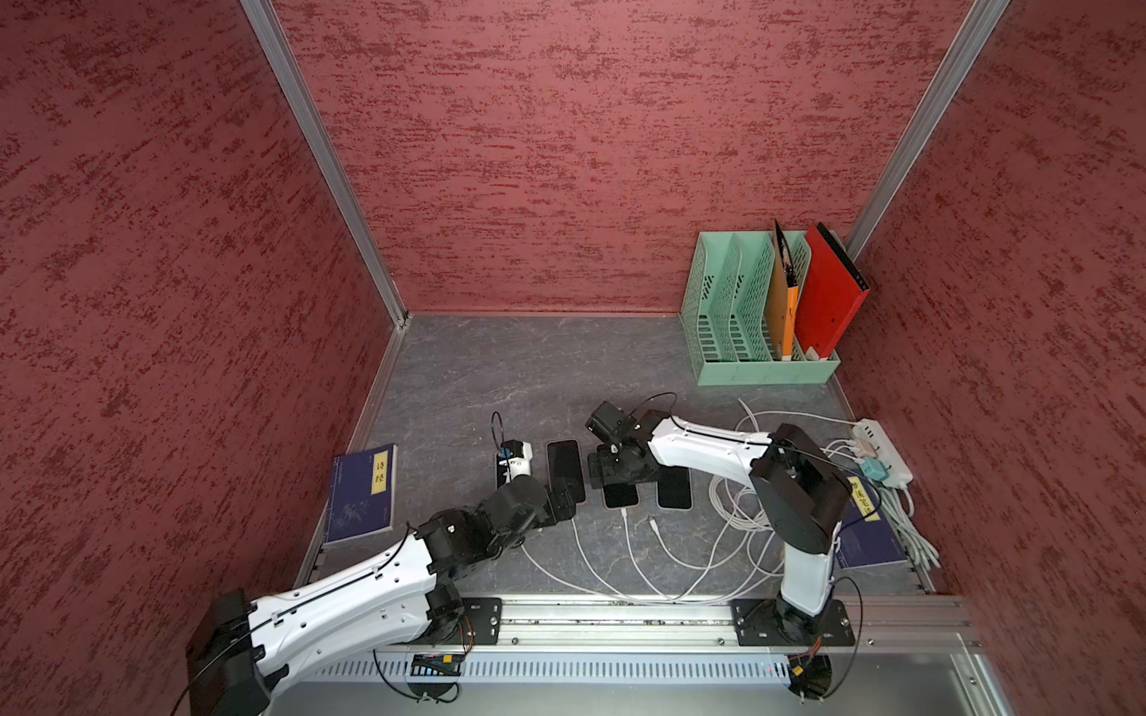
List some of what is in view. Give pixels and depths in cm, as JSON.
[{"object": "phone in white case", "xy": [670, 496], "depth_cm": 90.9}, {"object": "red folder", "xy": [822, 319], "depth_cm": 95.0}, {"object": "orange folder", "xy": [784, 312], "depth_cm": 91.3}, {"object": "aluminium base rail", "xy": [548, 638], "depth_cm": 74.8}, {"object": "green file organizer rack", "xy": [730, 325], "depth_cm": 117.5}, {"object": "blue book on left", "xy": [362, 490], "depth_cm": 88.7}]
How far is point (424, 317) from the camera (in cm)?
124.4
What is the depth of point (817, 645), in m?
0.731
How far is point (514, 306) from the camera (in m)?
1.258
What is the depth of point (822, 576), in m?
0.574
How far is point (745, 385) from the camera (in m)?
1.085
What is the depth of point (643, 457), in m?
0.676
